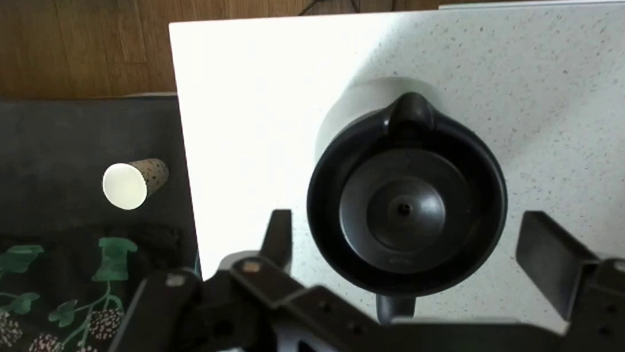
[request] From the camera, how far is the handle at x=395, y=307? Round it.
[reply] Approx. 31 centimeters.
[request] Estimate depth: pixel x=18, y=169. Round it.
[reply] Approx. 93 centimeters.
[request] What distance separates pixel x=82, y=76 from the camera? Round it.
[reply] Approx. 146 centimeters.
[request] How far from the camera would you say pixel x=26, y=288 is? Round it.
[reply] Approx. 84 centimeters.
